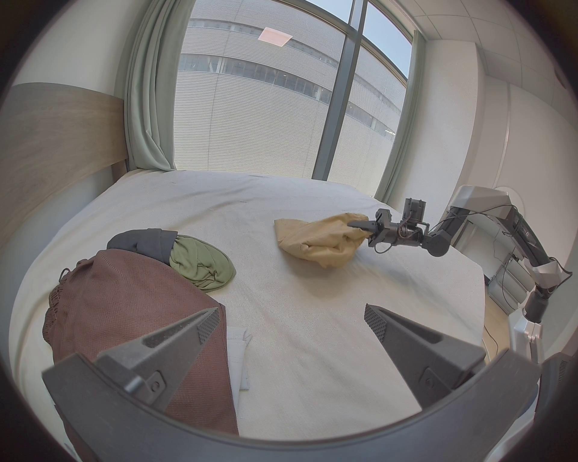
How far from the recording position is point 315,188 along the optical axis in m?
1.07

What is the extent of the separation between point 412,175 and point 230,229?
2.13 metres

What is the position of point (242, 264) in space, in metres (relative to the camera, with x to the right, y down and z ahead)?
(-0.098, 0.069, 0.315)

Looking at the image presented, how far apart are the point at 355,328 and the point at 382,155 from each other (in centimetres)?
210.5

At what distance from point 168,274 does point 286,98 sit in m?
1.42

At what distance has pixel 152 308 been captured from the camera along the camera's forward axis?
5.87 inches

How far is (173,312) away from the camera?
0.16 meters

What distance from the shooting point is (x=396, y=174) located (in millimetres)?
1647

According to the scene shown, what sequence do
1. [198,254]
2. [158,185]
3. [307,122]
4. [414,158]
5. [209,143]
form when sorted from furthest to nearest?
[414,158], [307,122], [209,143], [158,185], [198,254]

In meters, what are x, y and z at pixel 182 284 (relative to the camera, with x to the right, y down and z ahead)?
(-0.168, 0.083, 0.210)

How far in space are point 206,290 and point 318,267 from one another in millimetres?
243

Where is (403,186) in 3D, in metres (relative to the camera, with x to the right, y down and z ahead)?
(1.447, -0.570, 1.654)

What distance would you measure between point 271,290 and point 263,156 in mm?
1206

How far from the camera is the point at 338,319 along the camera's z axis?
0.818 ft

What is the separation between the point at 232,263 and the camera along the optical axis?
30.2 cm

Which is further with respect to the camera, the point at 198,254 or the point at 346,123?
the point at 346,123

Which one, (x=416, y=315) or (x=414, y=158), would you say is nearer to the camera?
(x=416, y=315)

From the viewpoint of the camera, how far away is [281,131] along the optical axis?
1.17 m

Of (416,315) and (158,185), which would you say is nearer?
(416,315)

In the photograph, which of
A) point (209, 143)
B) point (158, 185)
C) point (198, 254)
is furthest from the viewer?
point (209, 143)

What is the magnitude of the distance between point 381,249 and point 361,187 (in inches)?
60.23

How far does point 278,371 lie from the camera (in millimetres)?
164

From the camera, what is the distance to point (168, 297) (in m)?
0.18
